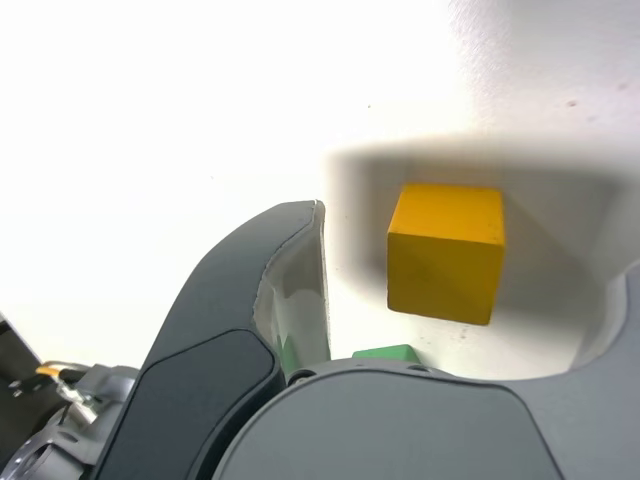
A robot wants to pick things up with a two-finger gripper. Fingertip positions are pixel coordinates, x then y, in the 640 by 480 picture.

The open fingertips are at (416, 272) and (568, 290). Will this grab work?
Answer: No

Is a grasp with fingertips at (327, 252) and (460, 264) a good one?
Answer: No

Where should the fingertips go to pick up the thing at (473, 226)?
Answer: [[373, 231], [526, 245]]

